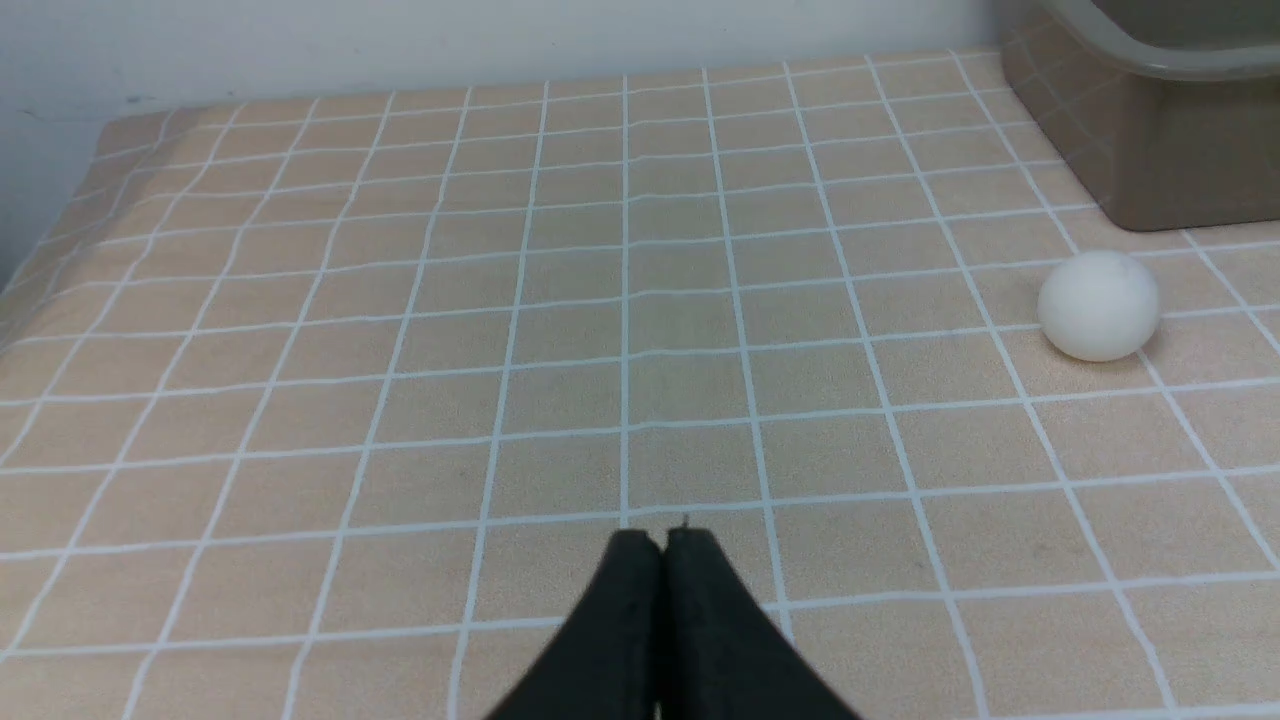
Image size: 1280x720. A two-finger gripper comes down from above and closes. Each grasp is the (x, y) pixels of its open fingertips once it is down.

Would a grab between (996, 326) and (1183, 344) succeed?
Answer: Yes

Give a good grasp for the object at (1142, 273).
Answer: [[1002, 314], [1180, 357]]

